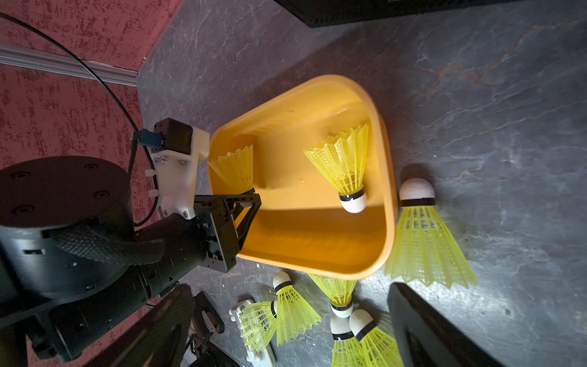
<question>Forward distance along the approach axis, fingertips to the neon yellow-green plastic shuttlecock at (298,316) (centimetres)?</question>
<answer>9.8 centimetres from the fingertips.</answer>
